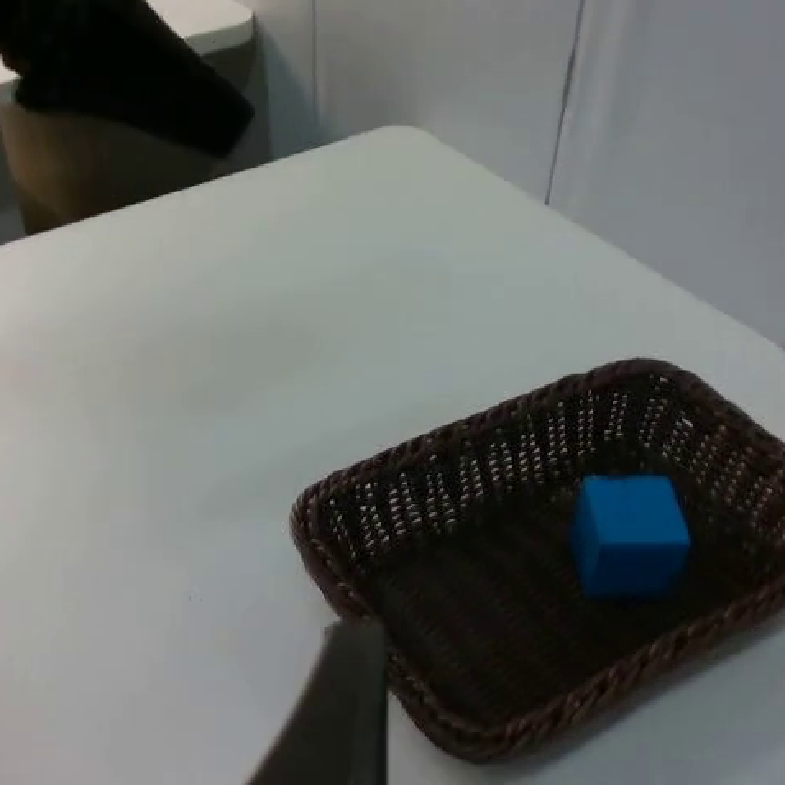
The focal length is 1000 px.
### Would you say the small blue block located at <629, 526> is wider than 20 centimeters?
nope

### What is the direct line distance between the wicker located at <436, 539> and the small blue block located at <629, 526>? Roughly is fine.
approx. 12 centimeters

